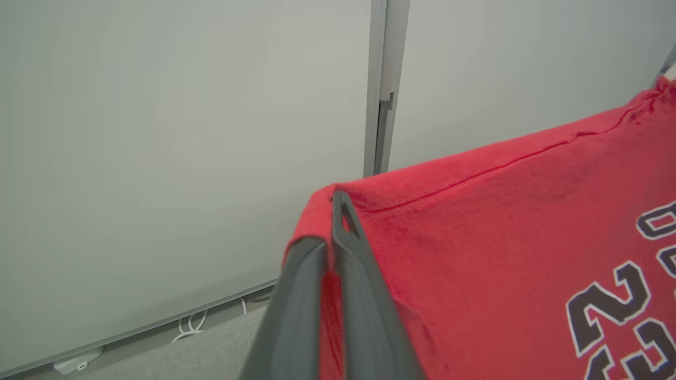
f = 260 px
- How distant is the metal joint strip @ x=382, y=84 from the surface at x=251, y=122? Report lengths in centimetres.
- 24.8 cm
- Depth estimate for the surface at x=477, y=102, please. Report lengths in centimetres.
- 58.6 cm
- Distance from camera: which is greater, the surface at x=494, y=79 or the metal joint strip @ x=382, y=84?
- The surface at x=494, y=79
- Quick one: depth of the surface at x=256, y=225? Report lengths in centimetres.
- 54.5 cm
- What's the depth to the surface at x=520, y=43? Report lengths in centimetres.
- 53.5 cm
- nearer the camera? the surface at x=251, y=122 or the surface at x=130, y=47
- The surface at x=130, y=47
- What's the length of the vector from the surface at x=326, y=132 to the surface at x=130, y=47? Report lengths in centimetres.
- 30.5 cm
